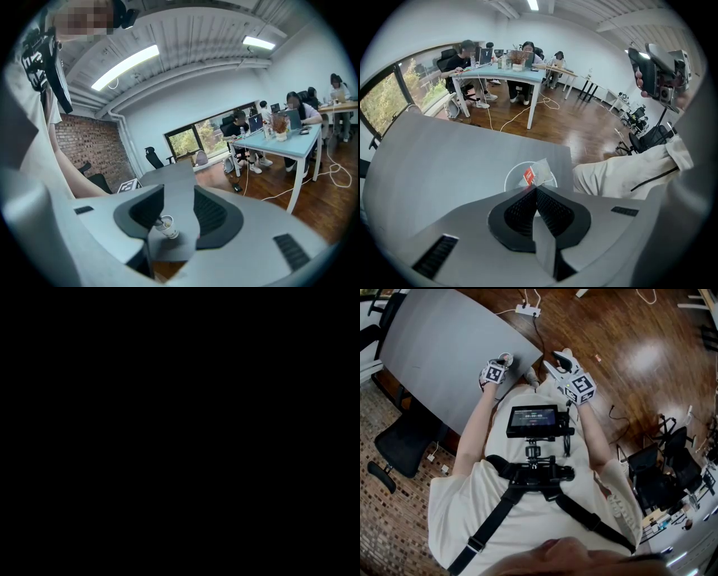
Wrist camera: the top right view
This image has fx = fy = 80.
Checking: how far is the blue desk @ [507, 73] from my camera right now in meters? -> 0.65 m
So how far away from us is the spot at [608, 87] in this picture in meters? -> 2.79 m
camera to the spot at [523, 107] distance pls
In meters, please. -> 1.56 m
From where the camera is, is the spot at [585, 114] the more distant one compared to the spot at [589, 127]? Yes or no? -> Yes
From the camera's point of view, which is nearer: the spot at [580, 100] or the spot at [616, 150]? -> The spot at [616, 150]
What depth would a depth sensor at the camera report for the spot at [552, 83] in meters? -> 2.44 m
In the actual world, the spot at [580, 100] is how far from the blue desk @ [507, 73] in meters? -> 2.66 m
